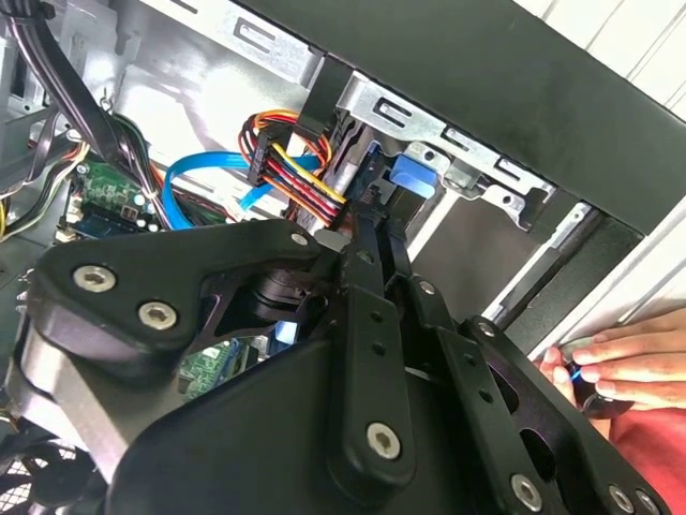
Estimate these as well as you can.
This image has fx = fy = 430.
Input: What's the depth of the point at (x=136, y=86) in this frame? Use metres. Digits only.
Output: 0.287
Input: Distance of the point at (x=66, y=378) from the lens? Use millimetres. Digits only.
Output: 66
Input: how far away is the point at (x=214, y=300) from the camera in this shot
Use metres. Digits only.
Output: 0.093
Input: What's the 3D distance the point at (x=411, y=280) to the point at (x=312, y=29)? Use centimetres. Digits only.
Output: 7.8
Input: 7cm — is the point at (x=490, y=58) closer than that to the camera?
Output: Nope
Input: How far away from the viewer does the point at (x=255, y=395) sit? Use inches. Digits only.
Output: 2.7
